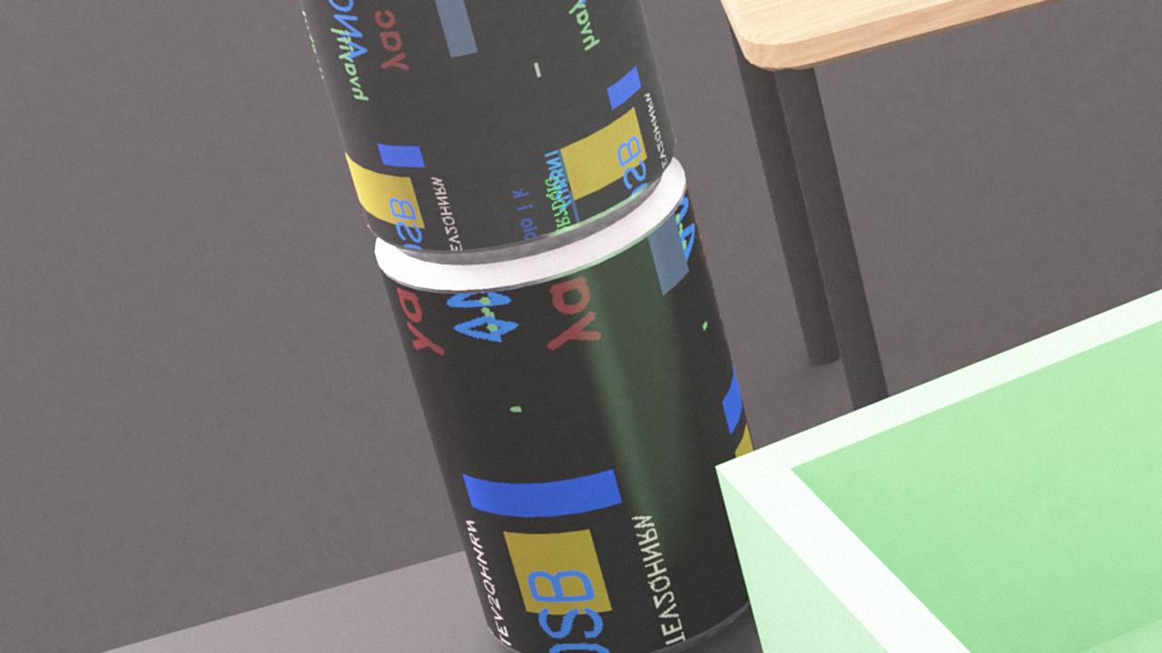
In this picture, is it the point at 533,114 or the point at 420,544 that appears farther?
the point at 420,544

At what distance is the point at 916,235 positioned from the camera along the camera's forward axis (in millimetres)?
3029

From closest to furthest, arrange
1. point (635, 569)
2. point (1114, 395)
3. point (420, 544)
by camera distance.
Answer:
point (1114, 395) → point (635, 569) → point (420, 544)

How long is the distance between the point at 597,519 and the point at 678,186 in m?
0.079

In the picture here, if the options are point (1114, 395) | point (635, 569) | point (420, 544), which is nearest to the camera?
point (1114, 395)

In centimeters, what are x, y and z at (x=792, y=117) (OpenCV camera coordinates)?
(15.0, -14.8, 233.9)

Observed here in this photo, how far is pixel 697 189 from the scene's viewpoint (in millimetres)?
3234

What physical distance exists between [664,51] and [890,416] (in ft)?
9.446

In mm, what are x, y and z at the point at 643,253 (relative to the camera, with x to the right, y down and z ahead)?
(14, -16, 743)

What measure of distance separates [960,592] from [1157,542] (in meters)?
0.048

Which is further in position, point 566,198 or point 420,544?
point 420,544

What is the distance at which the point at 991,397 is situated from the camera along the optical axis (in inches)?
27.86

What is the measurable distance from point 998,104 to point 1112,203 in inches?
11.00

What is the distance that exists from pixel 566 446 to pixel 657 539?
33 millimetres

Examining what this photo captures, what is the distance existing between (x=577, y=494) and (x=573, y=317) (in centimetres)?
4.5

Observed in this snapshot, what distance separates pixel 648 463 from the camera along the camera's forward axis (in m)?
0.760

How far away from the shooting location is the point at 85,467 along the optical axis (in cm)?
301.9

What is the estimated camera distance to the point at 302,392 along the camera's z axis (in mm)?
3048

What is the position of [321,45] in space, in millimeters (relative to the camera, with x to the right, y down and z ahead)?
(-57, -62, 733)

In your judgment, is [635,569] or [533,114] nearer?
[533,114]

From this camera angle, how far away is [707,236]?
3134 millimetres

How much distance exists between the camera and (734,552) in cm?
78.2

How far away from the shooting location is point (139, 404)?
310.9 centimetres
